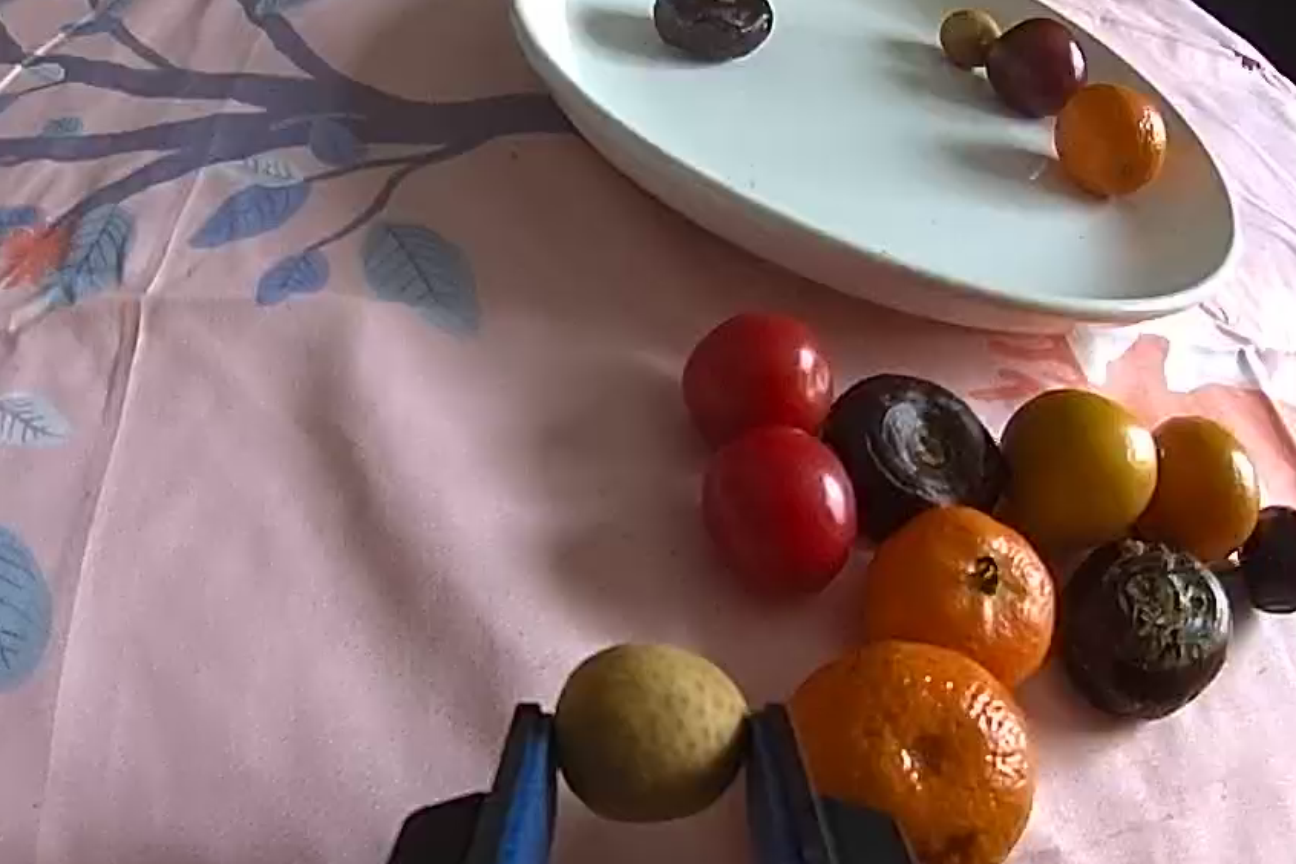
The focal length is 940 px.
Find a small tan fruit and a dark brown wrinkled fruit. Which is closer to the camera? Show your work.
Small tan fruit: at (650, 723), depth ≈ 11.2 cm
Dark brown wrinkled fruit: at (1145, 613), depth ≈ 17.3 cm
Compare the depths: 11.2 < 17.3
Closer to the camera: small tan fruit
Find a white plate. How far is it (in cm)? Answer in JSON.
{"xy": [838, 150], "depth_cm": 27.9}
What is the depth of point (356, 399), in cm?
19.6
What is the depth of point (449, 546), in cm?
17.9
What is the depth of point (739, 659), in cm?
17.6
